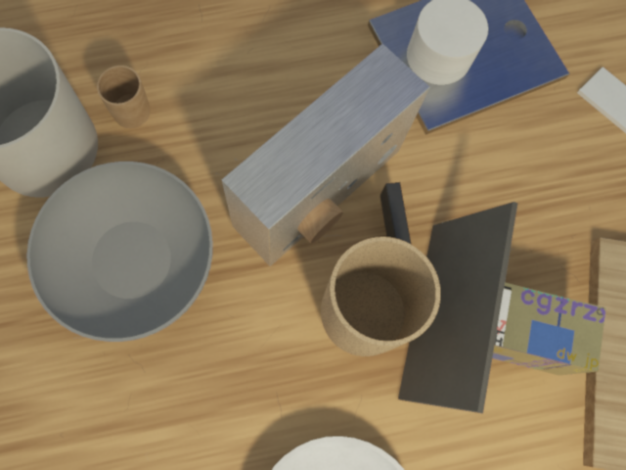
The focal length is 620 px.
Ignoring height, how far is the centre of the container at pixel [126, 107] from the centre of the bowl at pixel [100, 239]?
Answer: 0.123 m
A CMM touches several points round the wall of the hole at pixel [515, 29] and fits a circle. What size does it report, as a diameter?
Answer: 0.018 m
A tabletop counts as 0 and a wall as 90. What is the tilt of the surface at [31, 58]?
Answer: 89°
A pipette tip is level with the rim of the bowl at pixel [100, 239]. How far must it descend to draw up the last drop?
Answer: 0.035 m
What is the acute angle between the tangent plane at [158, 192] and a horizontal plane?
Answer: 43°
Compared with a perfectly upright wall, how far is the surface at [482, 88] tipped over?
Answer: 90°
